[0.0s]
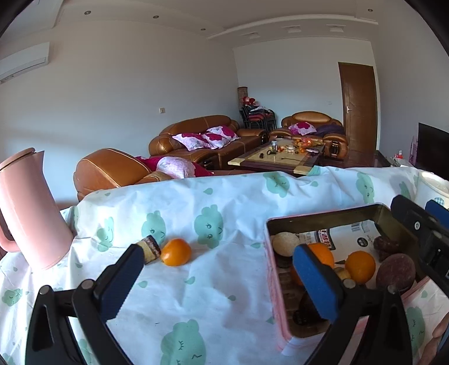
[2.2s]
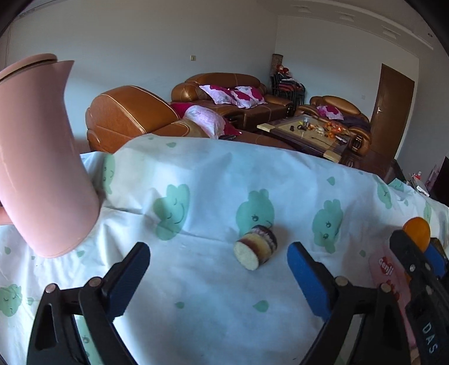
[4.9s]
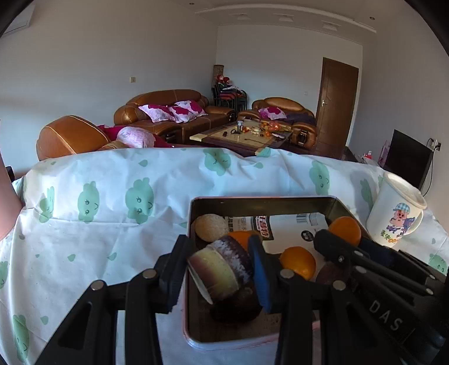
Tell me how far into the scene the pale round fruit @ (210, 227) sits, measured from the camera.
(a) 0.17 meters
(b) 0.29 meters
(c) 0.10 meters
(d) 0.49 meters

a

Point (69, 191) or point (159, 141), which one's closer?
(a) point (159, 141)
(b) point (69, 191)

b

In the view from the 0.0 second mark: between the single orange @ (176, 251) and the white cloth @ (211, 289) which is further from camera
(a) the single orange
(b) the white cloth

a

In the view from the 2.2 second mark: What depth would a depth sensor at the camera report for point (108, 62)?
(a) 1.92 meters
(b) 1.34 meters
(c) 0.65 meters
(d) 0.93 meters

b

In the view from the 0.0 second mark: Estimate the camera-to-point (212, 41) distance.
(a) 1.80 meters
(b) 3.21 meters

b

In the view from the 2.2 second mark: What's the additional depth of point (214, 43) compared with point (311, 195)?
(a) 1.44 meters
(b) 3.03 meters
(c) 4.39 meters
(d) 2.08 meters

d

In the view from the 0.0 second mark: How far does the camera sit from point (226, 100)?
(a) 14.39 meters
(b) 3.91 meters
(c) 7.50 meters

b

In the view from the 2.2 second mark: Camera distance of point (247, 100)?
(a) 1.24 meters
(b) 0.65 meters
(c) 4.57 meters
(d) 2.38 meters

d

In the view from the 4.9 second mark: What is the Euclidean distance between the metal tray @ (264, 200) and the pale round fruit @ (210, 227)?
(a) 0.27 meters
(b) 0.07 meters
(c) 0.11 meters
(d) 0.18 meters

b

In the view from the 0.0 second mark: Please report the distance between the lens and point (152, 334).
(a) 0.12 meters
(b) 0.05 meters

a

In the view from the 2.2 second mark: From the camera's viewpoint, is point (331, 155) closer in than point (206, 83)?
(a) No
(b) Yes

b

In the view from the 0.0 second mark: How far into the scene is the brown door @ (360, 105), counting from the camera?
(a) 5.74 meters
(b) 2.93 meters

b

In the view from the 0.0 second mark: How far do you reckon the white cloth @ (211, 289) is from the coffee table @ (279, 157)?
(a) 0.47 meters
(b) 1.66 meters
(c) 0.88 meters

b

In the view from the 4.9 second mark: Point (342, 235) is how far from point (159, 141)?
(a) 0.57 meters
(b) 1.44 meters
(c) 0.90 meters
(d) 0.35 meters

b

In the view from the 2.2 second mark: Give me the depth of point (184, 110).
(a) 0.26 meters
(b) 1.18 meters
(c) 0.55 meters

b

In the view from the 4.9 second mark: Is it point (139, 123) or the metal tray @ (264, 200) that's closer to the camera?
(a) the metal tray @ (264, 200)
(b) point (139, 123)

a

